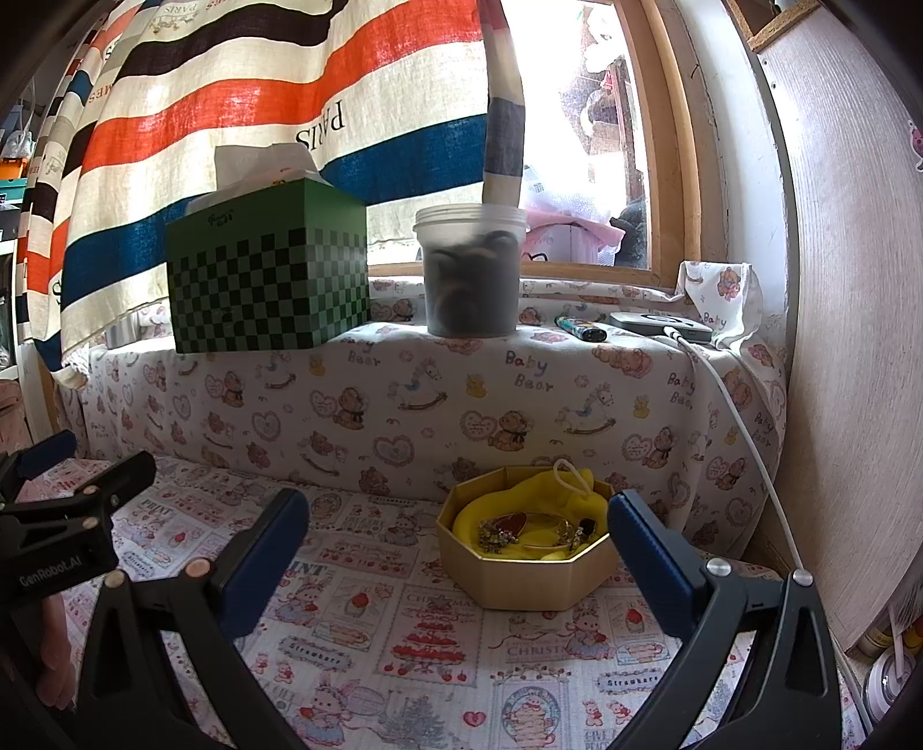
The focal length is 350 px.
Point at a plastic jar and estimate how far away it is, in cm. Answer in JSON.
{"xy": [469, 243], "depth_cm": 25.3}
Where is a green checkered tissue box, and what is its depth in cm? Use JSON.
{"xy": [270, 266], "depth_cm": 23.3}
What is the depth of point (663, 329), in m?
0.272
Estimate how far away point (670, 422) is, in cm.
25.9
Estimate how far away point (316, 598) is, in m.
0.188
